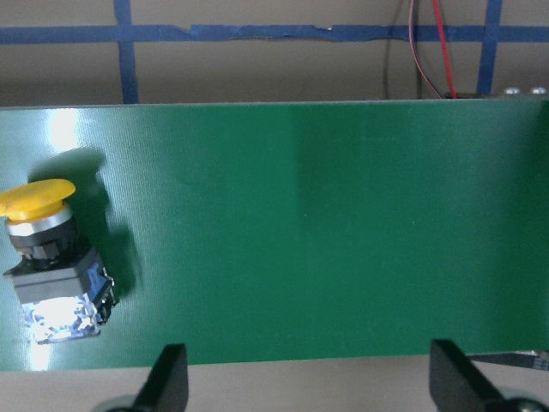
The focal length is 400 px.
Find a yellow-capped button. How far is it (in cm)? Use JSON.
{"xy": [35, 201], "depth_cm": 18.6}
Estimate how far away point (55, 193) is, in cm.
19.2
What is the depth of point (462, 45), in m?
0.262
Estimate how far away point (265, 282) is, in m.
0.228
